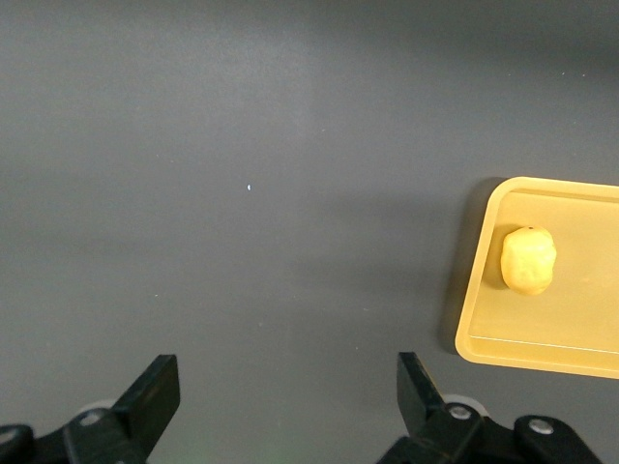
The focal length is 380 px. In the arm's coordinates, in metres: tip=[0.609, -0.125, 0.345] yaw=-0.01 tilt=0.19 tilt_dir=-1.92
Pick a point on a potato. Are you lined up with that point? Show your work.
Potato: pixel (527, 261)
Where the gripper would land: (321, 213)
Offset right in the picture: about 0.253 m
Offset up in the picture: about -0.050 m
Picture right, in the arm's axes = (cos(yaw), sin(yaw)) = (cos(-0.01), sin(-0.01)) = (1.000, -0.010)
Picture up, in the arm's axes = (-sin(yaw), cos(yaw)) = (0.010, 1.000)
Move = offset right * picture right + offset up * picture up = 0.253 * (1.000, -0.010) + (-0.050) * (0.010, 1.000) = (0.253, -0.053) m
Target = tip + move = (0.609, -0.125) + (0.253, -0.053) = (0.862, -0.178) m
Distance to move = sqrt(0.253^2 + (-0.053)^2) = 0.258 m
Lined up (within 0.02 m)? 0.258 >= 0.02, so no
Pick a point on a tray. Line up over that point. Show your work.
Tray: pixel (469, 319)
Where the gripper would land: (321, 213)
Offset right in the picture: about 0.200 m
Offset up in the picture: about -0.144 m
Picture right, in the arm's axes = (cos(yaw), sin(yaw)) = (cos(-0.01), sin(-0.01)) = (1.000, -0.010)
Picture up, in the arm's axes = (-sin(yaw), cos(yaw)) = (0.010, 1.000)
Move = offset right * picture right + offset up * picture up = 0.200 * (1.000, -0.010) + (-0.144) * (0.010, 1.000) = (0.199, -0.146) m
Target = tip + move = (0.609, -0.125) + (0.199, -0.146) = (0.808, -0.271) m
Distance to move = sqrt(0.199^2 + (-0.146)^2) = 0.247 m
Lined up already (within 0.02 m)? 0.247 >= 0.02, so no
